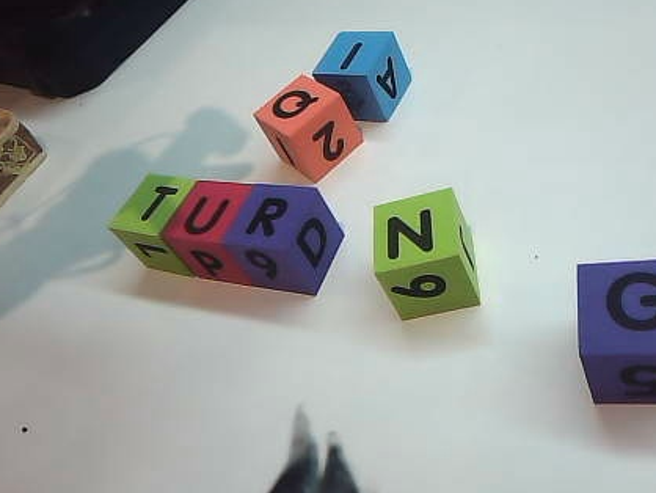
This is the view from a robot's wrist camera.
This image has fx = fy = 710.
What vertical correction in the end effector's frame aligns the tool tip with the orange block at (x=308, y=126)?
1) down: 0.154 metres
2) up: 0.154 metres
1) down: 0.154 metres
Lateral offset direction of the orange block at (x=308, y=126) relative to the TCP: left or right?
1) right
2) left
2) left
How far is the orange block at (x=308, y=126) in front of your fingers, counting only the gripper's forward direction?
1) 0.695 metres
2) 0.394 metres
2) 0.394 metres
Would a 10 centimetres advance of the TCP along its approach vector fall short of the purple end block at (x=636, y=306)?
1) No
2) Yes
2) Yes
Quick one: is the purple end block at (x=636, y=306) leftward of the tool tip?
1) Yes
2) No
2) No
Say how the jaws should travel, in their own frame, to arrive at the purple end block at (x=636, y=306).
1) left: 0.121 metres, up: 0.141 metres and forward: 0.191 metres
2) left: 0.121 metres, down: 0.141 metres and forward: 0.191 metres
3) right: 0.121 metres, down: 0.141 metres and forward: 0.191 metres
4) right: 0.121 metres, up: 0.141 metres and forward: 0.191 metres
3) right: 0.121 metres, down: 0.141 metres and forward: 0.191 metres
